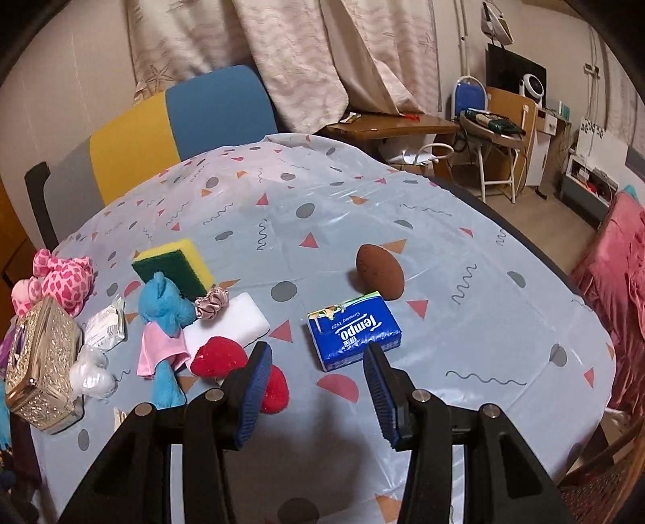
(1) Which is farther from the spot the photo was taken from, the spot at (181,351) or the spot at (167,137)?
[A] the spot at (167,137) [B] the spot at (181,351)
Solution: [A] the spot at (167,137)
(2) Taking the spot at (239,360) as the reference, how far behind it is the spot at (214,137) in depth?
[A] 551 mm [B] 857 mm [C] 2076 mm [D] 1334 mm
Solution: [A] 551 mm
(3) Which is nearest the camera out of the spot at (431,162) and the spot at (311,171)?
[A] the spot at (431,162) [B] the spot at (311,171)
Solution: [B] the spot at (311,171)
(4) For this image, determine the depth of the spot at (400,147).
[A] 818 mm [B] 1790 mm [C] 171 mm [D] 373 mm
Solution: [A] 818 mm
